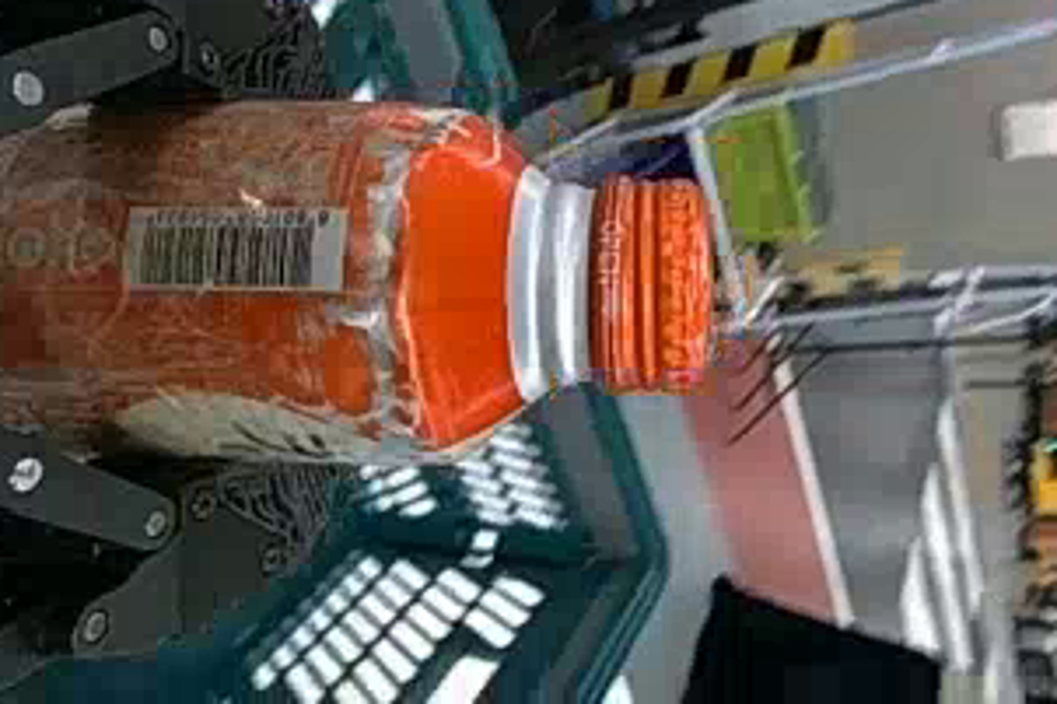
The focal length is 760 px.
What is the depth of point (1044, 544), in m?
4.077
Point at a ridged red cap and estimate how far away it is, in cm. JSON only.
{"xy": [652, 239], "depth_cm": 13.5}
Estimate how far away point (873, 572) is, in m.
3.503
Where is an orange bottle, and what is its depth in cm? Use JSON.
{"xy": [302, 281], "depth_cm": 12.3}
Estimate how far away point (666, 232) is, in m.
0.134
